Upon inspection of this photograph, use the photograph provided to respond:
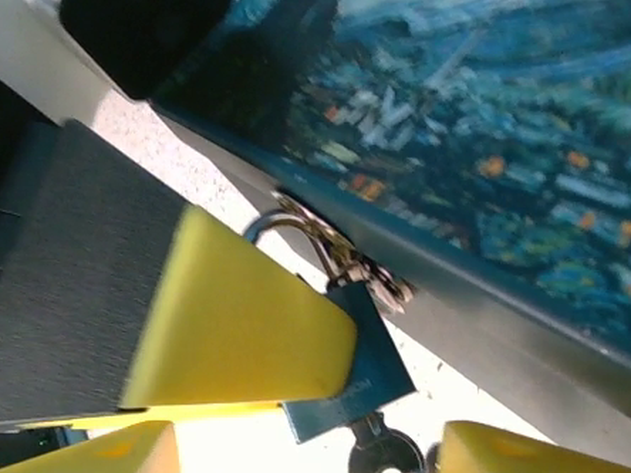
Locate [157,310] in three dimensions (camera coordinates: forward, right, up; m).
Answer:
(0.089, -0.026, -0.012)

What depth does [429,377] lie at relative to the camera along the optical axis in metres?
0.211

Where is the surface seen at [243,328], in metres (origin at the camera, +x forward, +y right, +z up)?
(0.094, -0.012, -0.016)

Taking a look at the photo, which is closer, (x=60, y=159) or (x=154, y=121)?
(x=60, y=159)

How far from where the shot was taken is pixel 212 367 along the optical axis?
9.1cm

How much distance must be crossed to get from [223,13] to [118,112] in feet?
1.452

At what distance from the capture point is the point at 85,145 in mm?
102

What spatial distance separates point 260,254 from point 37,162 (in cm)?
5.1

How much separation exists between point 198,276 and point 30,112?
58mm

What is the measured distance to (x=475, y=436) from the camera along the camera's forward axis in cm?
8.2

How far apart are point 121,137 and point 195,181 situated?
7.22 inches

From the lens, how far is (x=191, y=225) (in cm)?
9.3

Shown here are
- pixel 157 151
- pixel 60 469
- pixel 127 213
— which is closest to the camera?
pixel 60 469

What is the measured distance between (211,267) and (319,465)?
182 mm

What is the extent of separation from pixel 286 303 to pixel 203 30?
0.092 m

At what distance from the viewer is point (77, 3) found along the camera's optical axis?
0.124 m

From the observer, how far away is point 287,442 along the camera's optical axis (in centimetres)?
26.4

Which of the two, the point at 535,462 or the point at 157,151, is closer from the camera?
the point at 535,462

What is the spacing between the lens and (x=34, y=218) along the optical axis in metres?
0.099

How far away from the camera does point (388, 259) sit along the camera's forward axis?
9.8cm

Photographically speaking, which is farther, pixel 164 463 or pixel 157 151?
pixel 157 151

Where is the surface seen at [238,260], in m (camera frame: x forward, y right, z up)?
(0.095, -0.013, -0.004)

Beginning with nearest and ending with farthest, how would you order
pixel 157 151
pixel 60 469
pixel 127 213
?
pixel 60 469, pixel 127 213, pixel 157 151
